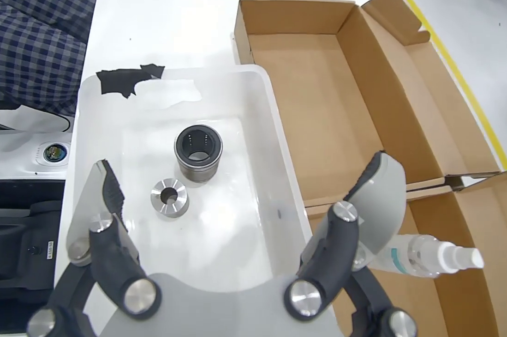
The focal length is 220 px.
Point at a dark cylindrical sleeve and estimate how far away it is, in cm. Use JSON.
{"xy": [199, 150], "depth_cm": 26.4}
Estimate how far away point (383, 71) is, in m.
0.327
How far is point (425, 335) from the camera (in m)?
0.244
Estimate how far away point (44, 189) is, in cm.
51.0
